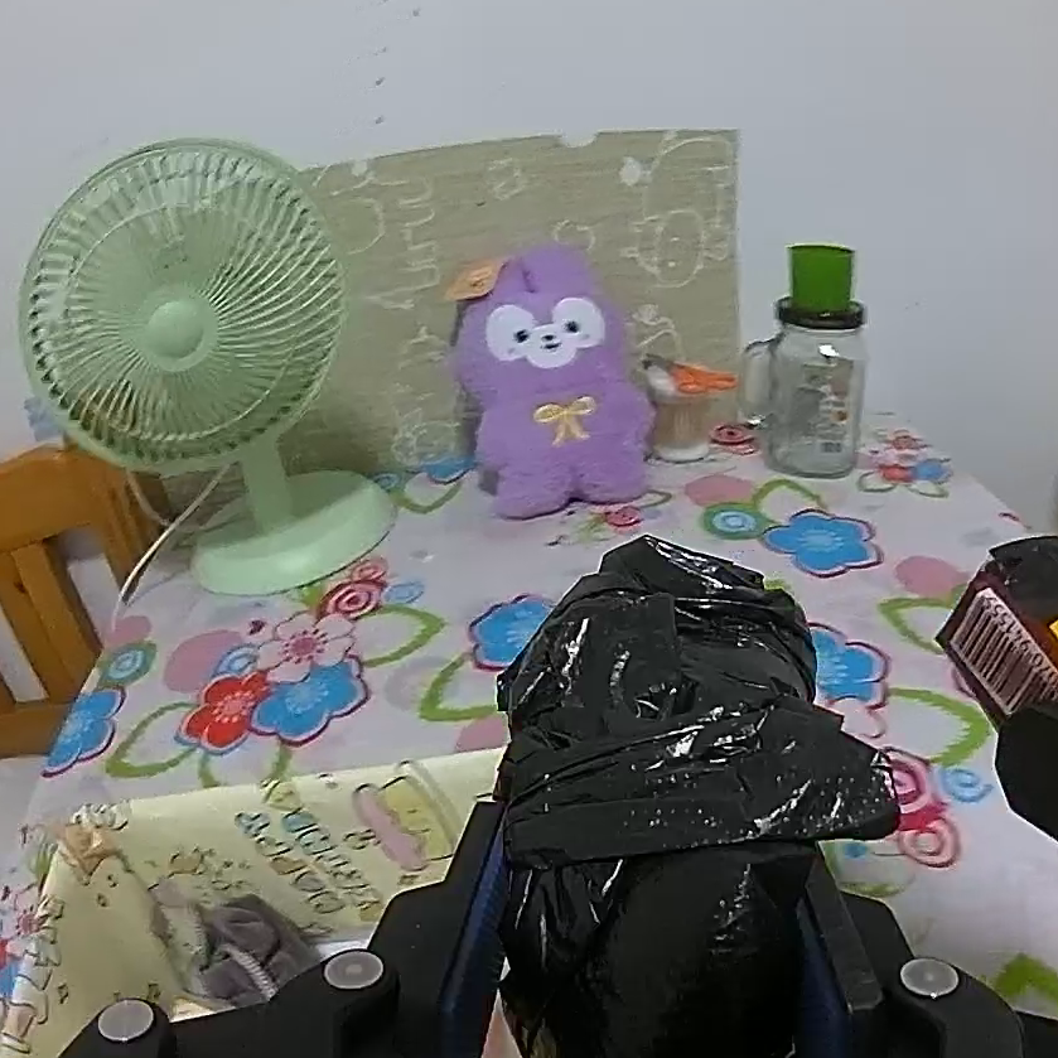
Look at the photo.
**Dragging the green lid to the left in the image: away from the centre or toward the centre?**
toward the centre

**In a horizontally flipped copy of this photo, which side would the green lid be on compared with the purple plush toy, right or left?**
left

